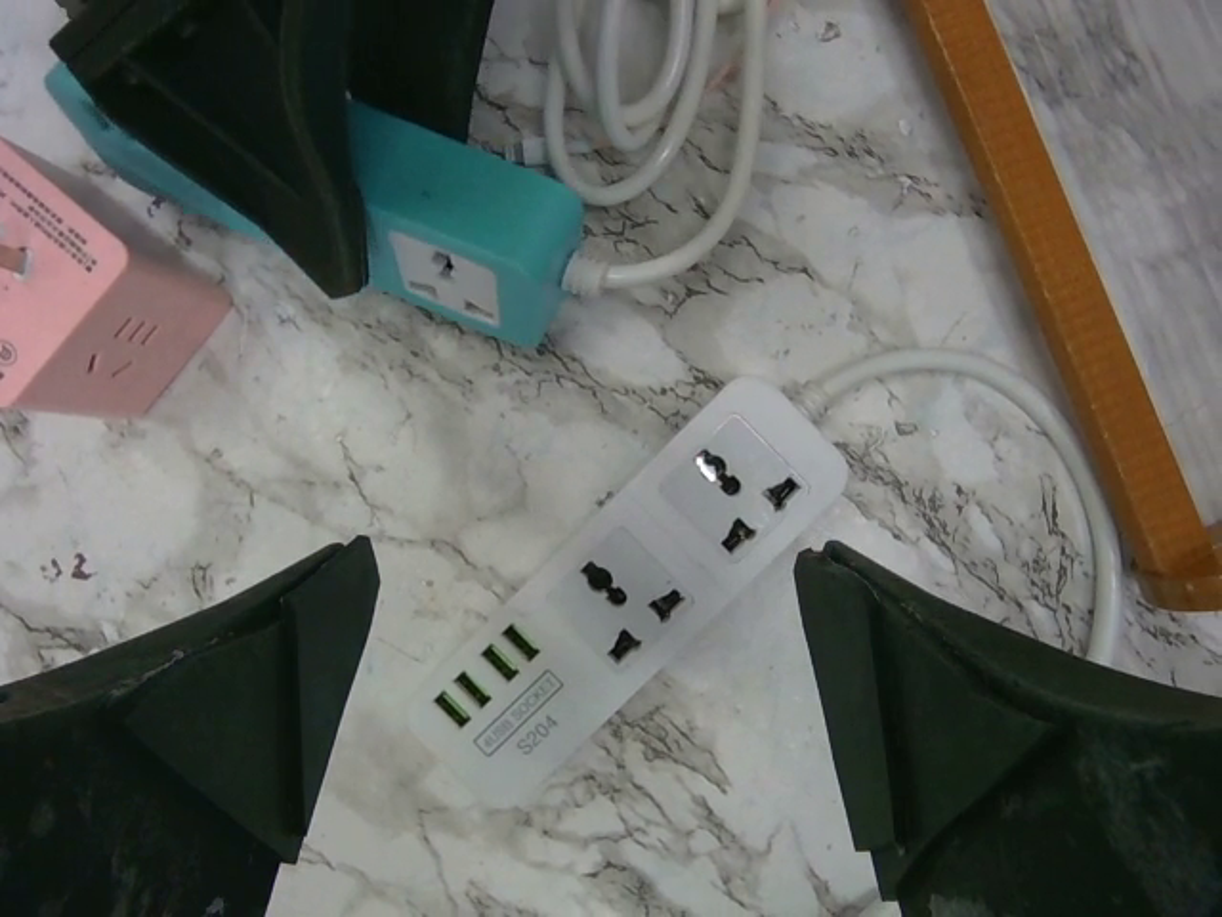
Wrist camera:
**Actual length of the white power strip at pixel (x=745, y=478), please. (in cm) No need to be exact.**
16

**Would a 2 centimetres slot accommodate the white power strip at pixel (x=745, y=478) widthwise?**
no

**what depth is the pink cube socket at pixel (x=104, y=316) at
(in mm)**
216

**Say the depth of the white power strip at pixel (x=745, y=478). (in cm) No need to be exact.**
23

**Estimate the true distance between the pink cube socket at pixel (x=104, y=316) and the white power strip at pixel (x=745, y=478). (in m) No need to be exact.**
0.20

